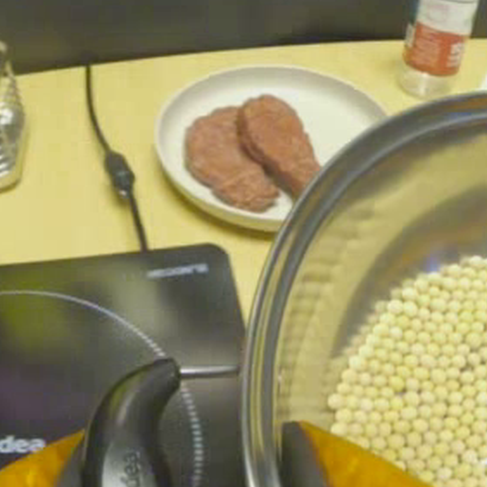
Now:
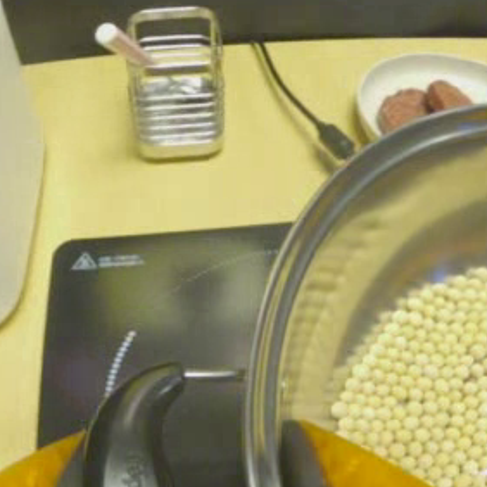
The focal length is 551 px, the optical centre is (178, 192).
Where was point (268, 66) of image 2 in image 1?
[90, 90]
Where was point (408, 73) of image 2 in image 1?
[230, 89]
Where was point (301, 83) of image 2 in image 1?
[115, 108]
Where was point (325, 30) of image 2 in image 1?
[161, 46]
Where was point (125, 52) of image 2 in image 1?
out of view
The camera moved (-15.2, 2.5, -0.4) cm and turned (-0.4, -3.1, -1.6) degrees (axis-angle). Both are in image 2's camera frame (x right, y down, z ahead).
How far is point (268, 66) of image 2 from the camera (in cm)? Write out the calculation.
Match in image 1: (90, 90)
Lens distortion: too large to triangulate
Depth by eye ≈ 57.1 cm
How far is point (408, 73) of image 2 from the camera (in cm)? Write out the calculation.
Match in image 1: (230, 89)
Lens distortion: too large to triangulate
Depth by eye ≈ 52.1 cm
